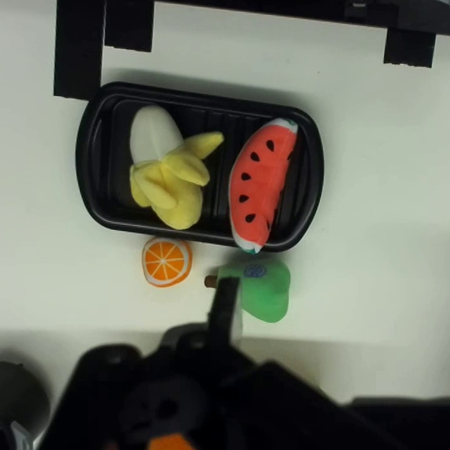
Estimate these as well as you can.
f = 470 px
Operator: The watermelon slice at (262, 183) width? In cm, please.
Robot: Just about 5.5 centimetres.
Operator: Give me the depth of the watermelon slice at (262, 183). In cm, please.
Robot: The camera is 46.8 centimetres from the watermelon slice at (262, 183).
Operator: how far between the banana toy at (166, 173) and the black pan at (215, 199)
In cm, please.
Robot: That's roughly 7.3 centimetres.
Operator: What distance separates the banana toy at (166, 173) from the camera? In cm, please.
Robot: The depth is 46.7 centimetres.
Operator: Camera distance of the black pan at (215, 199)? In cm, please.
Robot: Around 52.2 centimetres.
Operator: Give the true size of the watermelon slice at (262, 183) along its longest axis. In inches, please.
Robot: Approximately 5.1 inches.
